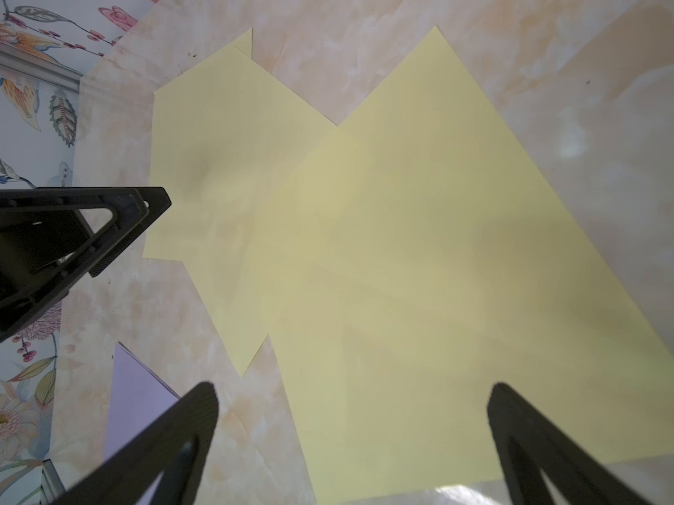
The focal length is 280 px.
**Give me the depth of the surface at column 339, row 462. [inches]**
Around 7.0in

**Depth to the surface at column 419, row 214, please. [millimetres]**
Around 153mm

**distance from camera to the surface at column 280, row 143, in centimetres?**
Around 22.3cm

